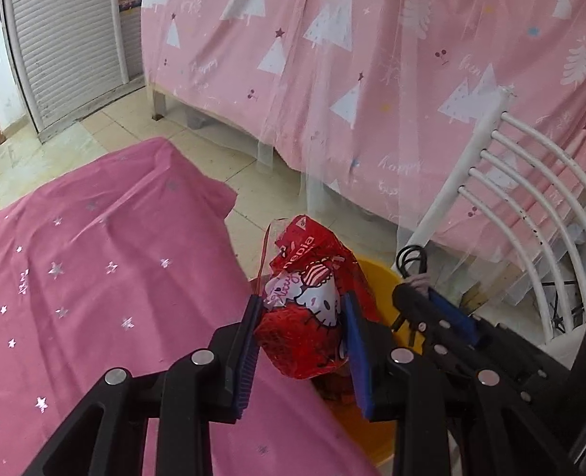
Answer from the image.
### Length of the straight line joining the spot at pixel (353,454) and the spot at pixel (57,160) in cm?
194.1

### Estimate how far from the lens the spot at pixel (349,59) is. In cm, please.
76.6

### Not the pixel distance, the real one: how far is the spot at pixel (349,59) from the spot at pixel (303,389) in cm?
89.6

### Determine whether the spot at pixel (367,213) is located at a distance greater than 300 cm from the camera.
no

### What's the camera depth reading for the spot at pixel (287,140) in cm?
102.1

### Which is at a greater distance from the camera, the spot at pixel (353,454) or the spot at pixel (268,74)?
spot at pixel (268,74)

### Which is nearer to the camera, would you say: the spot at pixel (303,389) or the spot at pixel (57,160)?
spot at pixel (303,389)

